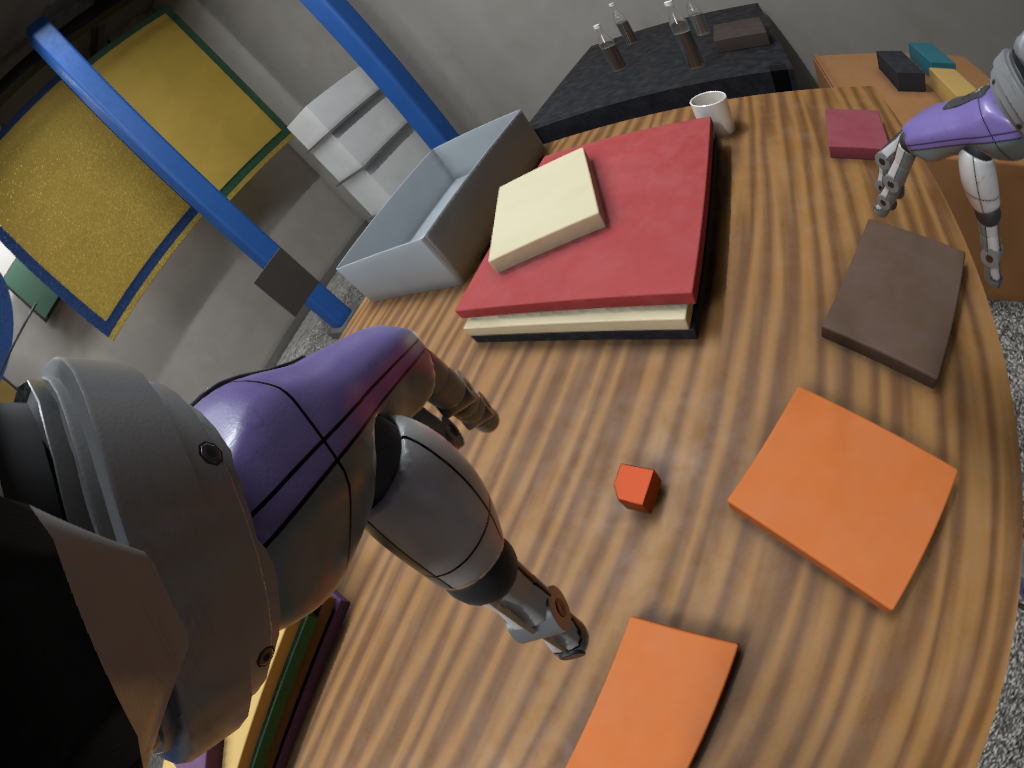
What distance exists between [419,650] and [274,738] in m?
0.384

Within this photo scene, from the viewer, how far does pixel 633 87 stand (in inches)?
50.40

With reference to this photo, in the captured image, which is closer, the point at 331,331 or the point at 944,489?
the point at 944,489

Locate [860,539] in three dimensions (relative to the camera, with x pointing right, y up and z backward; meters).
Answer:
(0.332, -0.148, -0.285)

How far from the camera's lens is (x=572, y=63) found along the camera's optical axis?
7.349ft

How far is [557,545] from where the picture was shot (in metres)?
0.500

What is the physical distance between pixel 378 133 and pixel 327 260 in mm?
2069

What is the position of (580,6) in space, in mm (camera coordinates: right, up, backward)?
(423, 2329, -1835)

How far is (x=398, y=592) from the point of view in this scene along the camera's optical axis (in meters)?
0.586

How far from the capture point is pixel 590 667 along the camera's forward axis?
1.277 feet

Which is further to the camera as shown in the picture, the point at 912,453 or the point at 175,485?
the point at 912,453

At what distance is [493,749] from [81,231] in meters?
3.914

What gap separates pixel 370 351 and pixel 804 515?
421 mm

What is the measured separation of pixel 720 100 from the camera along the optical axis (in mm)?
739

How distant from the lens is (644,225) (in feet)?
2.026

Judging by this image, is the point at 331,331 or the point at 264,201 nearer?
the point at 331,331

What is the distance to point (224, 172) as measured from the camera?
274.8 cm

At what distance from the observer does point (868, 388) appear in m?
0.372

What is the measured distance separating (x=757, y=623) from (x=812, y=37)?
9.412 feet

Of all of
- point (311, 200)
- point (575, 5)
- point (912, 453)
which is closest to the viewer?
point (912, 453)

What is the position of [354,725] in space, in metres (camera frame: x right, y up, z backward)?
(-0.248, -0.537, -0.476)

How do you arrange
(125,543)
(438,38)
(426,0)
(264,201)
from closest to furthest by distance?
(125,543) → (426,0) → (438,38) → (264,201)

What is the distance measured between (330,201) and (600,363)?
4.788 m
